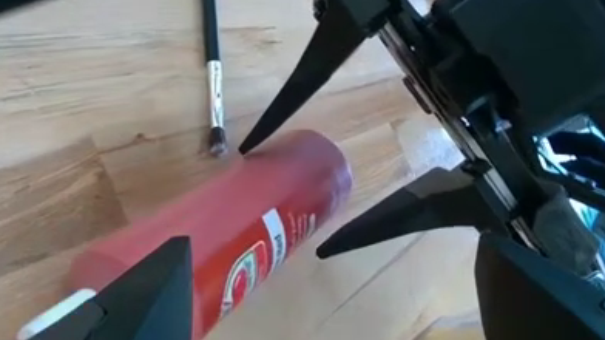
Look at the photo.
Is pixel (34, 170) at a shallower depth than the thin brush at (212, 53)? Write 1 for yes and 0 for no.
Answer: 1
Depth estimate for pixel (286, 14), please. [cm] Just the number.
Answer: 35.7
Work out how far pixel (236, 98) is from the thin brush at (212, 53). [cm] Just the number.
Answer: 2.8
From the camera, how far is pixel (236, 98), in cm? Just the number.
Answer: 28.7
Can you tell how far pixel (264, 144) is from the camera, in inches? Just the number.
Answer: 9.4
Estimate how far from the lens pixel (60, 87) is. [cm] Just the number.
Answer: 20.6
